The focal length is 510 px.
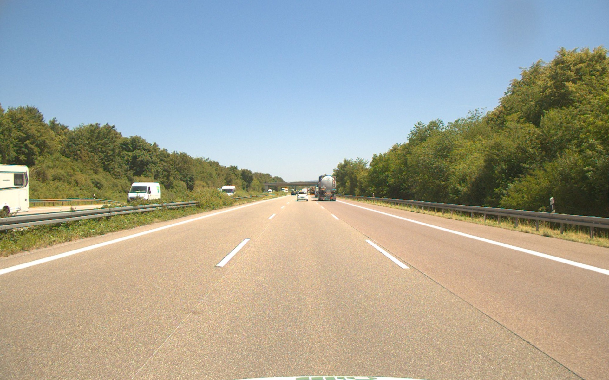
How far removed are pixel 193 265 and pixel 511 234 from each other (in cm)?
1268

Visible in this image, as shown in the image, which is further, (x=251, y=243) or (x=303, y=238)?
(x=303, y=238)

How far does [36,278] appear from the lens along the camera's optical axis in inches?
348

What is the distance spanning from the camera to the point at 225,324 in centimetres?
590

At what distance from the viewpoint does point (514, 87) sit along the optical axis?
5246cm

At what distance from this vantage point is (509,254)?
12.7 metres

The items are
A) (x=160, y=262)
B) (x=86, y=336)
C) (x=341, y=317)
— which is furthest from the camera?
(x=160, y=262)

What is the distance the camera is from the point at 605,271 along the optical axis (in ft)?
34.0

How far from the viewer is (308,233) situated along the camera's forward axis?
60.3 feet

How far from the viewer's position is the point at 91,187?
74406 mm

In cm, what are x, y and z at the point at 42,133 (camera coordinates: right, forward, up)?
(-3635, 6977, 694)

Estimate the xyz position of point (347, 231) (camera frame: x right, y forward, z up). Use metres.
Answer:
(1.44, 19.60, -1.62)

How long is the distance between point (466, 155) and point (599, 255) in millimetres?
36475

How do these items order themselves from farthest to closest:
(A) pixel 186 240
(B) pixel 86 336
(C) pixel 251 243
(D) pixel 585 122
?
(D) pixel 585 122 → (A) pixel 186 240 → (C) pixel 251 243 → (B) pixel 86 336

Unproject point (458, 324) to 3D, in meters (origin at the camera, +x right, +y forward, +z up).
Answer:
(1.73, 5.94, -1.52)

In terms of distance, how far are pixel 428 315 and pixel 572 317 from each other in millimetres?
1737

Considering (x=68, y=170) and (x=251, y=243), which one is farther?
(x=68, y=170)

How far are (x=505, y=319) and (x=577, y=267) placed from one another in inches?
211

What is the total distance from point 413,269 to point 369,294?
276 cm

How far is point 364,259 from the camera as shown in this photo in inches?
448

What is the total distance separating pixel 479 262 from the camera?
11275mm

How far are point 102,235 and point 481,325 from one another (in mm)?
14955

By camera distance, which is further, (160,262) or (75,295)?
(160,262)
